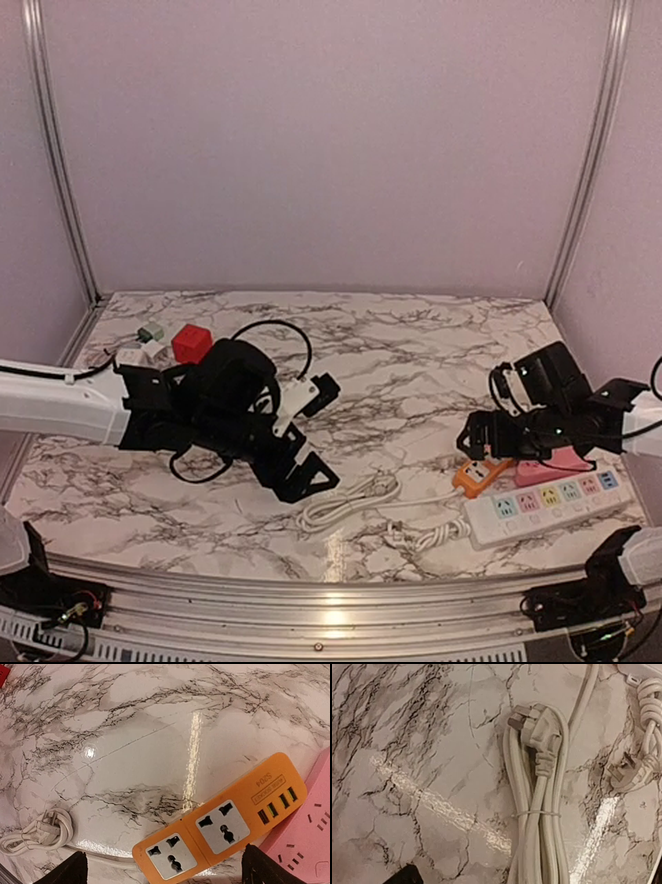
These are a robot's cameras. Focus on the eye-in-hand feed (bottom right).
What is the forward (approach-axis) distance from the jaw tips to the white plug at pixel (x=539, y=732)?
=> Around 12.7 cm
